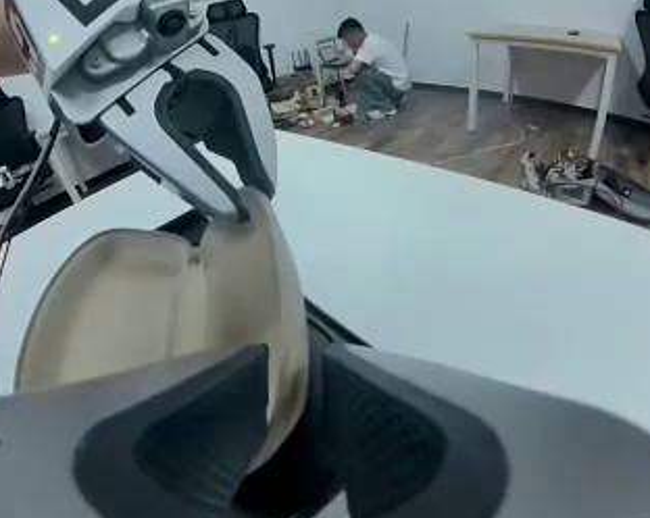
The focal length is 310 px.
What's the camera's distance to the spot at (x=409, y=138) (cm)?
Somewhere near 223.6 centimeters.
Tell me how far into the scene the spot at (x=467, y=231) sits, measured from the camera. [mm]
Its depth is about 354 millimeters.
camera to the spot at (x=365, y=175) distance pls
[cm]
I'd estimate 46.1 centimeters.
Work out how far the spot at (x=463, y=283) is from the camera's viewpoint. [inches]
The spot at (x=463, y=283) sits about 12.0 inches away.
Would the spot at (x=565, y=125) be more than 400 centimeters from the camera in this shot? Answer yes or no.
no
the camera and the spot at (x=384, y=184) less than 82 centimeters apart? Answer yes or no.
yes
